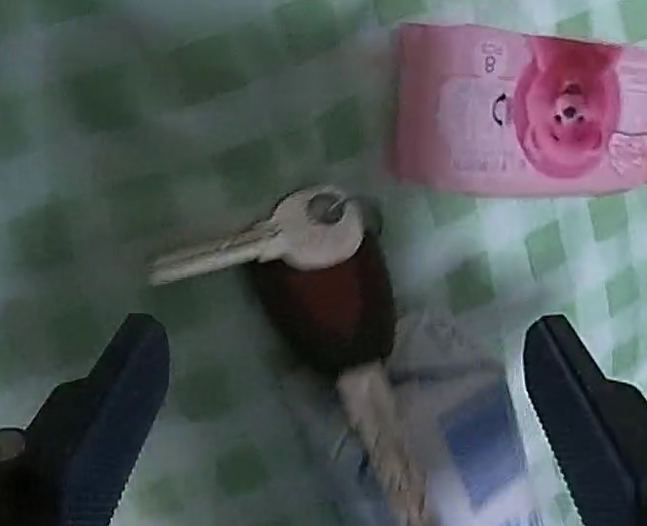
lens-to-blue-and-white bottle near (454,503) distance	5.1 inches
more distant of the surface at (497,338) / the keys near (317,256)	the surface at (497,338)
true distance the surface at (497,338) to the keys near (317,256)	2.7 inches
camera-to-surface at (71,103) distance	5.0 inches
Euclidean distance the blue-and-white bottle near (454,503) to the surface at (258,210)	3.3 inches
the surface at (23,296) depth	5.4 inches
the surface at (606,120) depth from viewpoint	5.8 inches
